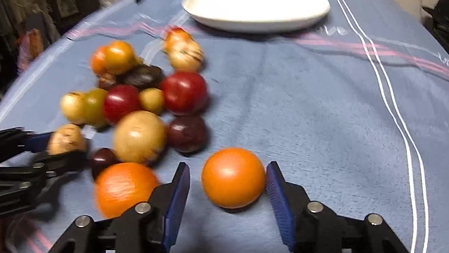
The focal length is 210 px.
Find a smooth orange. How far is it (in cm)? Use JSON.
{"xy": [233, 177], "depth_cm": 10.9}
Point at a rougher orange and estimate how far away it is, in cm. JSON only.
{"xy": [125, 188], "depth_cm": 10.1}
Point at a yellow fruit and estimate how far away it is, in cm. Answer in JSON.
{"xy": [139, 136], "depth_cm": 13.8}
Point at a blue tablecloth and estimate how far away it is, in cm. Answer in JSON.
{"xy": [333, 130], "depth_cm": 15.4}
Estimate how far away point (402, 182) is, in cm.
11.1
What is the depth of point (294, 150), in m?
0.148
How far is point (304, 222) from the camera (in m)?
0.070
